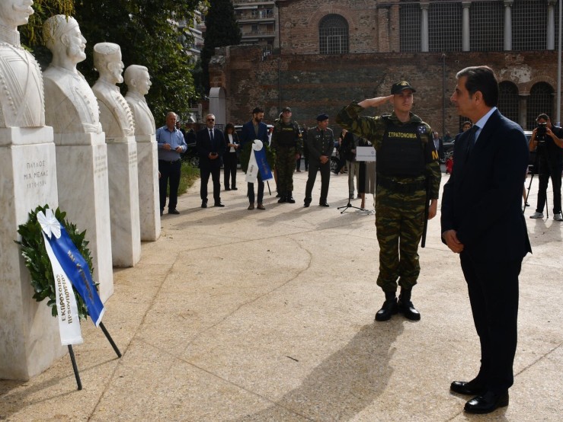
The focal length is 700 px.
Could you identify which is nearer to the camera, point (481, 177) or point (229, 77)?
point (481, 177)

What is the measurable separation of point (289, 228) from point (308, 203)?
296 cm

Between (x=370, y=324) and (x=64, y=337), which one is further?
(x=370, y=324)

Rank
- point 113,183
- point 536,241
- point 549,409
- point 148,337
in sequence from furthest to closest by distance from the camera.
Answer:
point 536,241 > point 113,183 > point 148,337 > point 549,409

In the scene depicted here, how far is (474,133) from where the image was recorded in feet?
13.9

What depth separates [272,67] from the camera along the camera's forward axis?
127ft

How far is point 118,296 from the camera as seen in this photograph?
6767mm

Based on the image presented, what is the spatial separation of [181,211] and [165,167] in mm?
1286

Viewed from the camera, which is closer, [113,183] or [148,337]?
[148,337]

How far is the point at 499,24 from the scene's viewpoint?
4596 cm

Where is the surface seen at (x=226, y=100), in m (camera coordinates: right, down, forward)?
(-3.11, -6.22, 39.28)

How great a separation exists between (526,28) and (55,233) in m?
46.3

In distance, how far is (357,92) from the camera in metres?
38.1

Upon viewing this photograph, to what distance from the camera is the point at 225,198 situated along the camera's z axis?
16100mm

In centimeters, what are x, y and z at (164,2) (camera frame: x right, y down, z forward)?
(-255, -455, 1513)

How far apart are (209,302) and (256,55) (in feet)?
111

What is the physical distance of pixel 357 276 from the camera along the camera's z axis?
25.3 ft

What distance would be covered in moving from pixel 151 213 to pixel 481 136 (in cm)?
644

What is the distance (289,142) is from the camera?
47.4 ft

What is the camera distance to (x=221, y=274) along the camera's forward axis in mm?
7780

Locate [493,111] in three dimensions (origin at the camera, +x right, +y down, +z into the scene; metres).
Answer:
(1.27, -0.60, 4.20)

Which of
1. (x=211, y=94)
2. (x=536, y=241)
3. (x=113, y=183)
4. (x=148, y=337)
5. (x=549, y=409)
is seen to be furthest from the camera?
(x=211, y=94)

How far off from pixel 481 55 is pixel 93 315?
1443 inches
